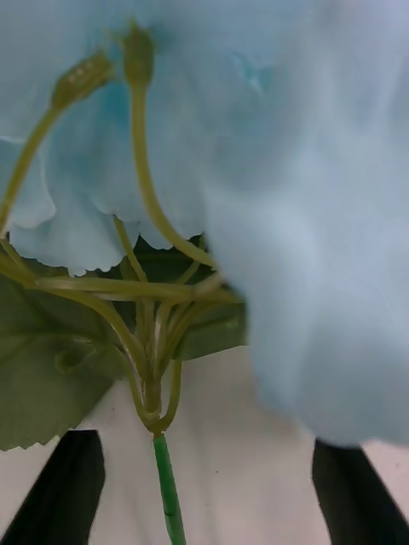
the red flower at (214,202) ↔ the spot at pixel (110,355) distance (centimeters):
red flower not visible
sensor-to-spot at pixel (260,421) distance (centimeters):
11
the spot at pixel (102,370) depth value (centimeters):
12
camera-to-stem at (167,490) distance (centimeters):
11
